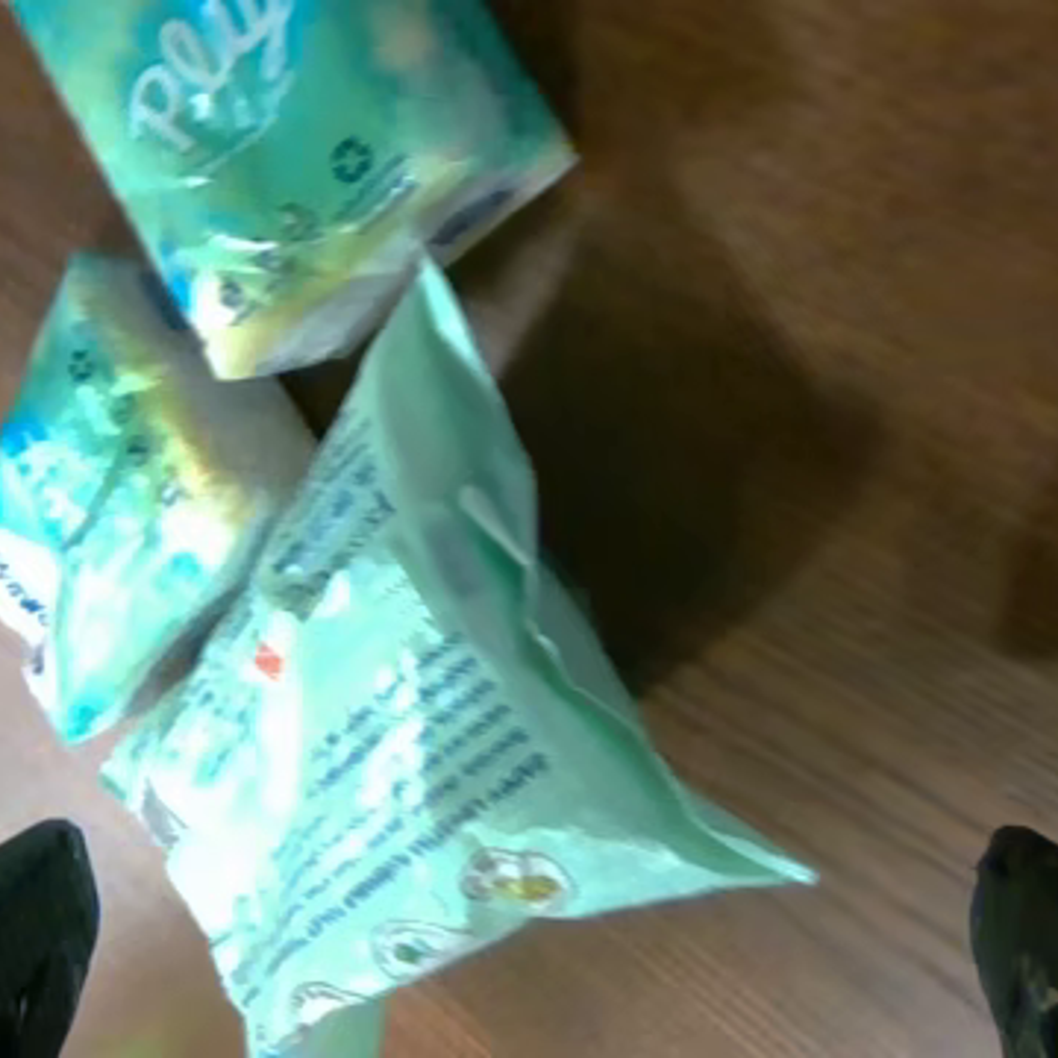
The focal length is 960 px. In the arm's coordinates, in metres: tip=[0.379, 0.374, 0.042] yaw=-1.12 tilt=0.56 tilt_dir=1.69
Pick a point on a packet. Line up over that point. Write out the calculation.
Packet: at (398, 783)
Going straight down, the gripper lands at: (553, 848)
Offset right in the picture ≈ -0.018 m
Offset up in the picture ≈ 0.003 m
Picture right, in the arm's axes = (cos(yaw), sin(yaw)) = (cos(-1.12), sin(-1.12)) = (0.436, -0.900)
Picture up, in the arm's axes = (-sin(yaw), cos(yaw)) = (0.900, 0.436)
Move = offset right × picture right + offset up × picture up = -0.018 × (0.436, -0.900) + 0.003 × (0.900, 0.436) = (-0.005, 0.018) m
Goal = tip + move = (0.379, 0.374) + (-0.005, 0.018) = (0.374, 0.392) m
Distance to move = √((-0.005)² + 0.018²) = 0.019 m
Already lined up (within 0.02 m)? 0.019 < 0.02, so yes
